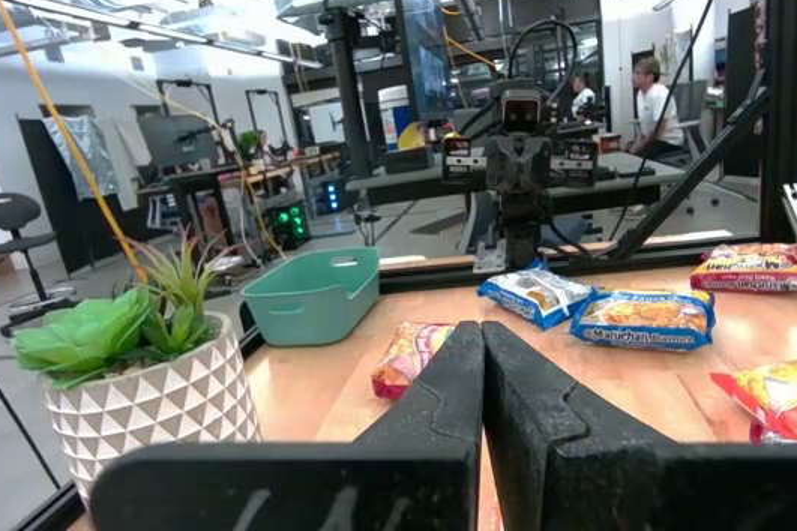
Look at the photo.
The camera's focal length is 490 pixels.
Determine which is closer to the fingertips between the potted green plant at 134,356 and the blue-and-white plastic Maruchan noodle packet at 649,320.
Answer: potted green plant
